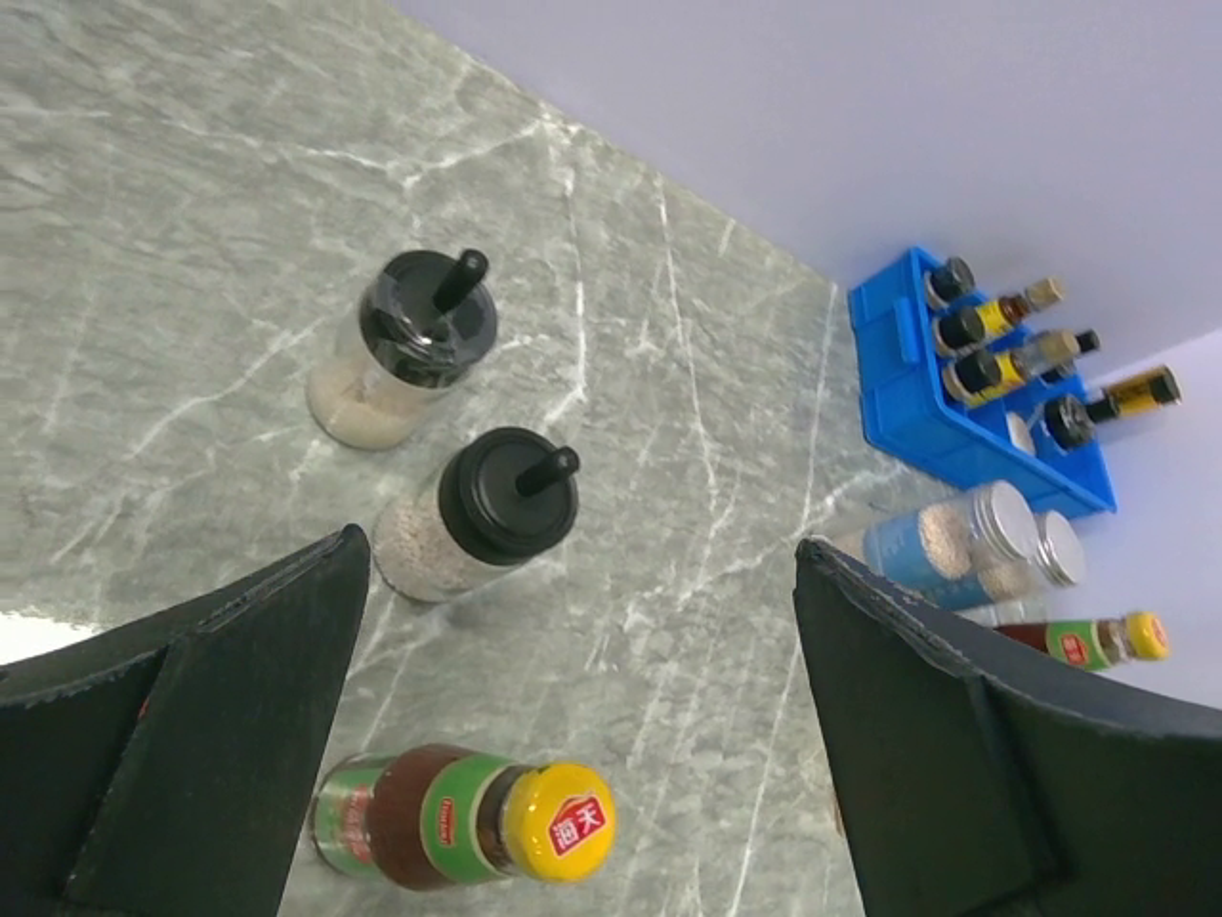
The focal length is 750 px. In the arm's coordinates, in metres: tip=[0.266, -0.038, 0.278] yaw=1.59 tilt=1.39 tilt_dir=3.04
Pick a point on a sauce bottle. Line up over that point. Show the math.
Sauce bottle: at (468, 822)
Going straight down, the gripper lands at: (259, 711)
Error right in the image: about 0.038 m
Error up in the image: about -0.047 m
Image right, in the arm's axes = (cos(yaw), sin(yaw)) = (cos(1.59), sin(1.59)) = (-0.019, 1.000)
Image up, in the arm's axes = (-sin(yaw), cos(yaw)) = (-1.000, -0.019)
Move = error right * image right + error up * image up = 0.038 * (-0.019, 1.000) + (-0.047) * (-1.000, -0.019) = (0.046, 0.039) m
Goal = tip + move = (0.266, -0.038) + (0.046, 0.039) = (0.312, 0.001) m
Length of the move = sqrt(0.046^2 + 0.039^2) = 0.060 m
Lined up already (within 0.02 m)? 0.060 >= 0.02, so no
